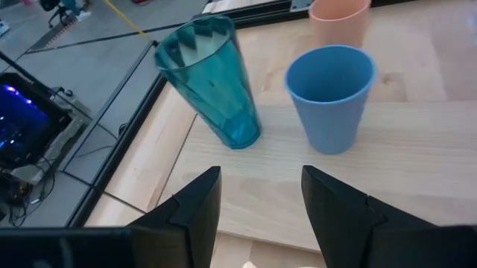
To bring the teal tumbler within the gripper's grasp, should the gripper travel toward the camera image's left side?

Yes

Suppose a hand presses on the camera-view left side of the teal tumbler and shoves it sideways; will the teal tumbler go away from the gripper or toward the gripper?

Toward the gripper

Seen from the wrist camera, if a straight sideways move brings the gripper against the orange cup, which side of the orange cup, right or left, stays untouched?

Right

